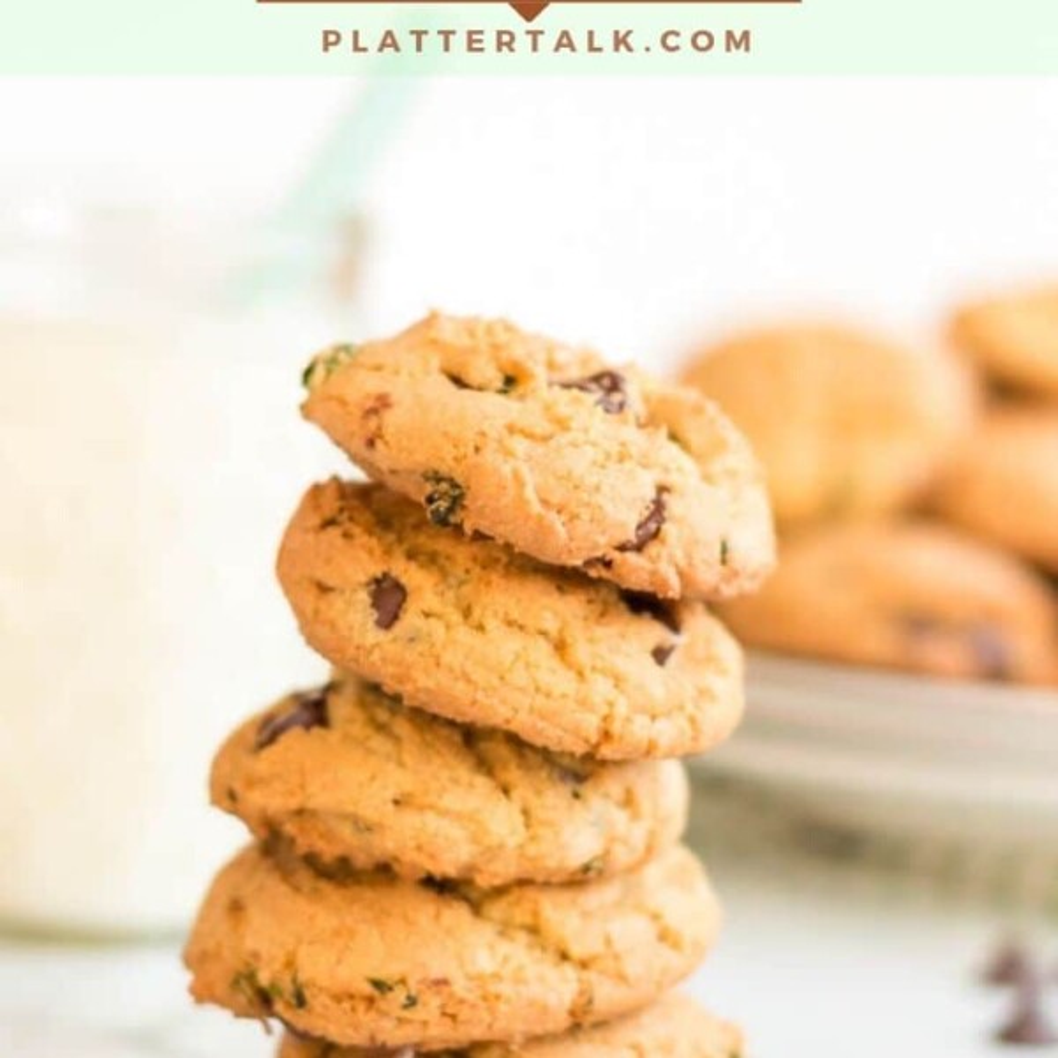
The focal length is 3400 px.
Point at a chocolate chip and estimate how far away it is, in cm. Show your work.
Pixel: (295, 716)
Endpoints: (254, 743), (328, 692)
Size in pixels = sqrt((328 - 254)**2 + (743 - 692)**2) = 90 px
Actual size ~ 1.1 cm
Depth = focal length * actual size / size in pixels = 3400 * 1.1 / 90 = 41.6 cm
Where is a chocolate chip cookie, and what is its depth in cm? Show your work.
Pixel: (445, 953)
Endpoints: (186, 958), (709, 942)
Size in pixels = sqrt((709 - 186)**2 + (958 - 942)**2) = 523 px
Actual size ~ 6.3 cm
Depth = focal length * actual size / size in pixels = 3400 * 6.3 / 523 = 41.0 cm
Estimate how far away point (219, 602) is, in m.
0.514
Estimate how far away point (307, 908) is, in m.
0.413
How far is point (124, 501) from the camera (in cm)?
50.5
